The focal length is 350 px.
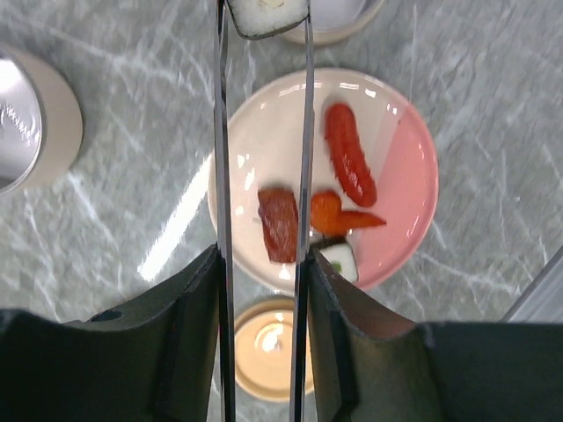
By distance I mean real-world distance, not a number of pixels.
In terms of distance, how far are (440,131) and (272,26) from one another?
0.207 metres

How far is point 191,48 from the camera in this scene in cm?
29.2

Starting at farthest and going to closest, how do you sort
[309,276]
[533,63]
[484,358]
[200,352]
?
[533,63] > [309,276] > [200,352] > [484,358]

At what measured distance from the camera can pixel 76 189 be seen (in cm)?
31.4

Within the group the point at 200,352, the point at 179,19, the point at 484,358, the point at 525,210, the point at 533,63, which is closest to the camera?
the point at 484,358

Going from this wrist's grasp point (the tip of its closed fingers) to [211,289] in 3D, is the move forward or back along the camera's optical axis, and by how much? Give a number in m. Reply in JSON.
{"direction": "back", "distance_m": 0.043}

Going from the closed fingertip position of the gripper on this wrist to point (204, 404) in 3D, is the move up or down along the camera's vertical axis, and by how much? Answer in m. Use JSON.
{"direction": "down", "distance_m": 0.038}

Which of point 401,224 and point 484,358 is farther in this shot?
point 401,224

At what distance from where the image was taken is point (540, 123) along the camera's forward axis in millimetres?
321

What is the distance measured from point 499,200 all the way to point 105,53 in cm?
38.8

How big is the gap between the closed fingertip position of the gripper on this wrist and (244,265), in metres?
0.178

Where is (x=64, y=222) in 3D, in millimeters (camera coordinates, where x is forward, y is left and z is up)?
(320, 202, -9)

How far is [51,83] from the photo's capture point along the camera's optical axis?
0.263m

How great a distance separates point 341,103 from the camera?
0.284 meters

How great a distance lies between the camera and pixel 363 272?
1.103 ft

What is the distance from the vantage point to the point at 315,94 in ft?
0.974

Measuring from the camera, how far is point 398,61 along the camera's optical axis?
0.303 m

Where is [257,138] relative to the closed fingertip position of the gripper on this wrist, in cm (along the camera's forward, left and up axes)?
(15.4, 1.4, 8.4)

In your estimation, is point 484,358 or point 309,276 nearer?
point 484,358

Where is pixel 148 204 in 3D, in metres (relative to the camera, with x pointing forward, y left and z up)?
(0.320, 0.123, 0.008)

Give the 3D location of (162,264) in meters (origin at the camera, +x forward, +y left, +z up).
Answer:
(0.334, 0.114, -0.049)

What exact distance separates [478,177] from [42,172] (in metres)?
0.387

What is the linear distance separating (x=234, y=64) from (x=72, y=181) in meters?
0.181

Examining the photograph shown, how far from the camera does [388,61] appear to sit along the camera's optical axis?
11.89 inches

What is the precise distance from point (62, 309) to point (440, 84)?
421mm

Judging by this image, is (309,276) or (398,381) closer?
(398,381)

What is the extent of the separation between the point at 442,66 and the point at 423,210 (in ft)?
0.429
